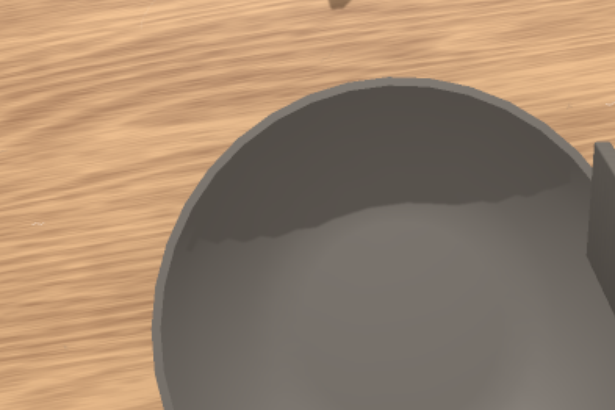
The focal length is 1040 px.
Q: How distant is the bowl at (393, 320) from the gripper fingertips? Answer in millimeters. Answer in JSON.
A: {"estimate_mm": 225}
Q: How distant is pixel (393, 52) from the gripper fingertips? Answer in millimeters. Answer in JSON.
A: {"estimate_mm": 246}
